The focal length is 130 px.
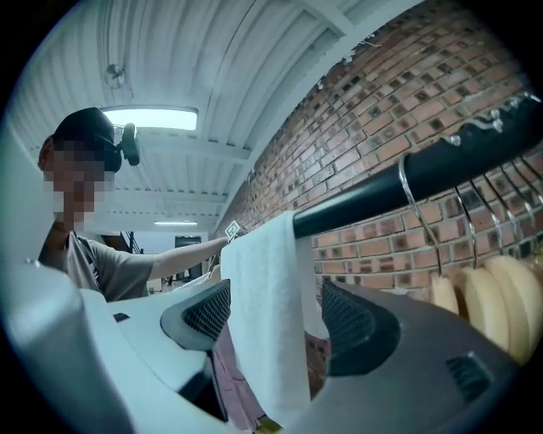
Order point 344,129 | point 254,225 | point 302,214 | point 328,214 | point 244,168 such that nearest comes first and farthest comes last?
1. point 328,214
2. point 302,214
3. point 344,129
4. point 254,225
5. point 244,168

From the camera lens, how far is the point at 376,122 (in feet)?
1.138

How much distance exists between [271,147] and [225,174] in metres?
1.385

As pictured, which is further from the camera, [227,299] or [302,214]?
[302,214]

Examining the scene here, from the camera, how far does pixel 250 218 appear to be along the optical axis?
1368 mm

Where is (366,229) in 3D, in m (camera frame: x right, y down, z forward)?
(0.335, 0.040, 0.406)

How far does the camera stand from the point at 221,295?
76 millimetres

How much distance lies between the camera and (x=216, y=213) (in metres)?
3.797

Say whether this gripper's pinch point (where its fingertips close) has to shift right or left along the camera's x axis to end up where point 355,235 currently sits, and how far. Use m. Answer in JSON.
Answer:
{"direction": "right", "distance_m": 0.316}

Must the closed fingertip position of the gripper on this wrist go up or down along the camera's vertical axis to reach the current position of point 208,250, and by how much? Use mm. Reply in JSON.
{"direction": "down", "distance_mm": 71}

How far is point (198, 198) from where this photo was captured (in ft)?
8.405

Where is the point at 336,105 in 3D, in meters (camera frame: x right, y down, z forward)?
(0.313, -0.572, 0.487)

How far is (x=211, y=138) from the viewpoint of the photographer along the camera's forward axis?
1367 millimetres

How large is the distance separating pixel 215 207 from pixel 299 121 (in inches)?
126.35

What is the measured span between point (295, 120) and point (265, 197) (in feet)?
2.079

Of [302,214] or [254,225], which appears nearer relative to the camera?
[302,214]

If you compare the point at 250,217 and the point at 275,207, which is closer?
the point at 275,207

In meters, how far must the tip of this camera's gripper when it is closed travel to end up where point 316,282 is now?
0.588

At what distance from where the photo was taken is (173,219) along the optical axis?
327.1cm

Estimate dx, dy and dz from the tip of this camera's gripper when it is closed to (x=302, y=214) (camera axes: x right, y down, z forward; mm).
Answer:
(33, -57, 10)

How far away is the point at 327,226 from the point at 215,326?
108 mm

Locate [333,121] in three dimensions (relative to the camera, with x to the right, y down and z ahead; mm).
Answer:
(290, -482, 517)

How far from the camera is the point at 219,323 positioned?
6.8cm

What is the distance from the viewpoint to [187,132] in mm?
1182

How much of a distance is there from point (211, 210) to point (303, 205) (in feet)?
11.487

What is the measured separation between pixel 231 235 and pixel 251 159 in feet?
3.949

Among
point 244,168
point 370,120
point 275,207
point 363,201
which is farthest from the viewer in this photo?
point 244,168
